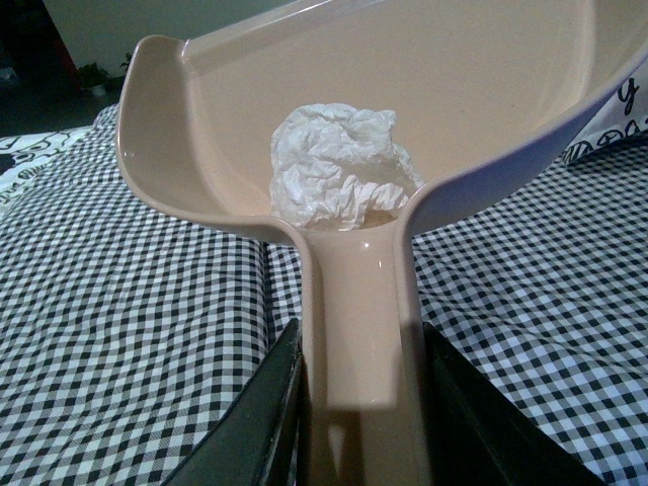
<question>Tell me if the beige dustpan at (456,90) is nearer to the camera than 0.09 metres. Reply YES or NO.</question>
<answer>NO</answer>
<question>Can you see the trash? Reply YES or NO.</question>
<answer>YES</answer>
